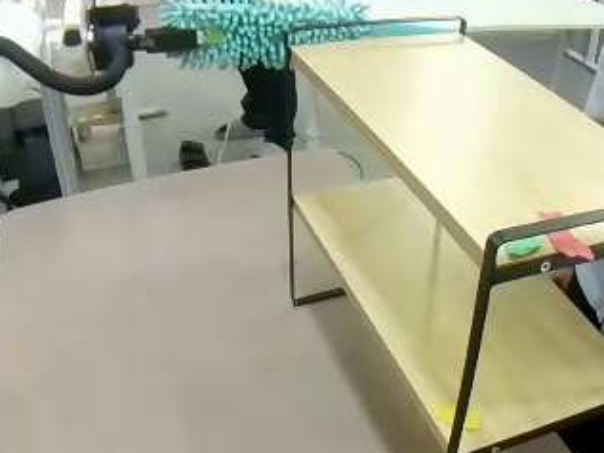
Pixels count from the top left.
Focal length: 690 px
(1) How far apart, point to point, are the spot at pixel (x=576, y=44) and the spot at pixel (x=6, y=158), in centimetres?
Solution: It's about 334.4cm.
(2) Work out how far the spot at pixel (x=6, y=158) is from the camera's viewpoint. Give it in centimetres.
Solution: 259.0cm.
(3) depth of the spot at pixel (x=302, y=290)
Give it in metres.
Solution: Roughly 0.910m from the viewpoint.
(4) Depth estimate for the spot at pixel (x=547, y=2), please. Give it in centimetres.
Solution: I'd say 216.6cm.
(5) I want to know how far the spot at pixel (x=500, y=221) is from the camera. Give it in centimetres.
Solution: The depth is 42.3cm.
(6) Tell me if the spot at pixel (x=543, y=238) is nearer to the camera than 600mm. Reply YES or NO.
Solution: YES.
